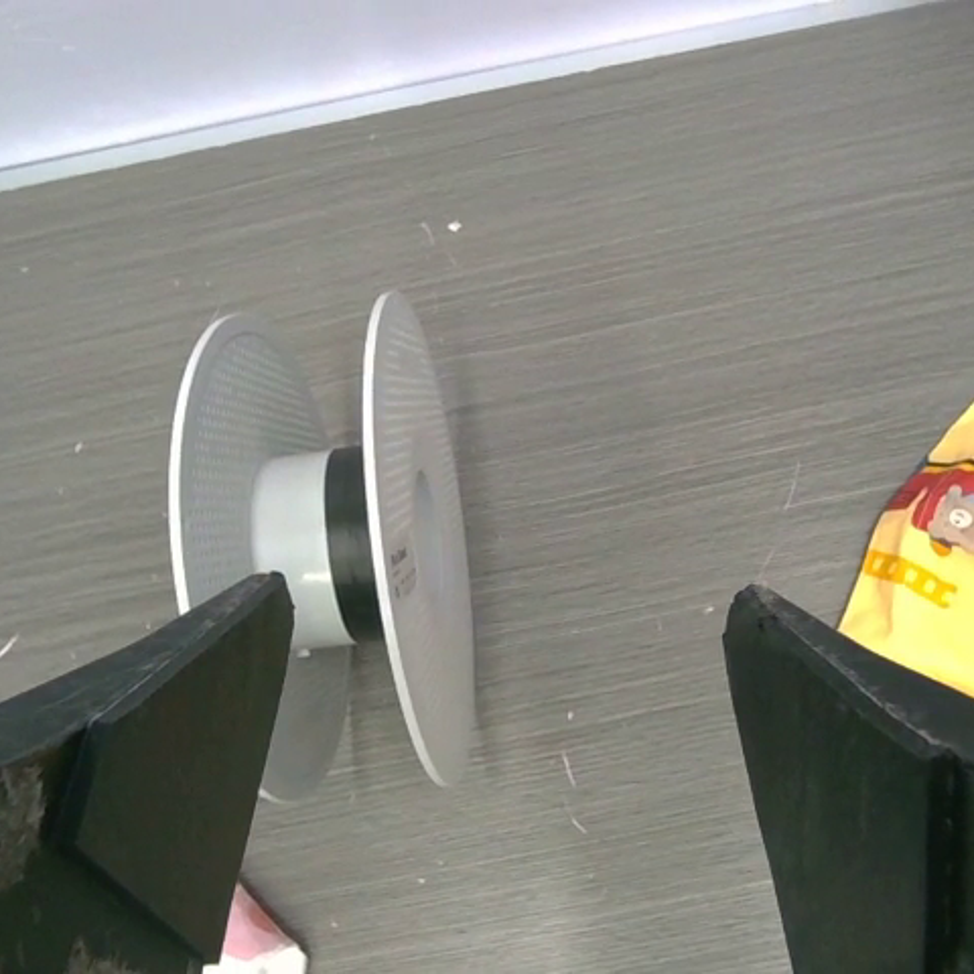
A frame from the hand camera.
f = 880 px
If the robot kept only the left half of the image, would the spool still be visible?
yes

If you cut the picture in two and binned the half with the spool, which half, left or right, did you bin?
left

